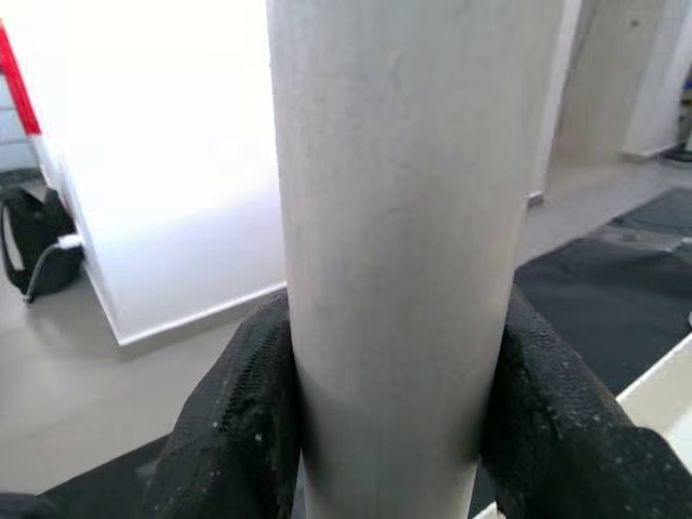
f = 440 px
I want to know how far the leg seen at (x=400, y=239) is from point (x=251, y=471). Give it in m. 0.04 m.
Estimate the camera's range to point (x=492, y=386). Give it in m. 0.07 m.
does the camera sit more than 0.02 m from point (x=463, y=116)
Reply YES or NO. YES.
Does the leg seen at (x=400, y=239) fall at a range of less than 0.08 m from the camera? Reply YES or NO. YES.
depth of point (x=251, y=471)
Give it in m. 0.06 m.
depth from camera for point (x=270, y=460)
Give it in m. 0.06 m.
Estimate the distance from the camera to point (x=382, y=279). Give it in m. 0.06 m.
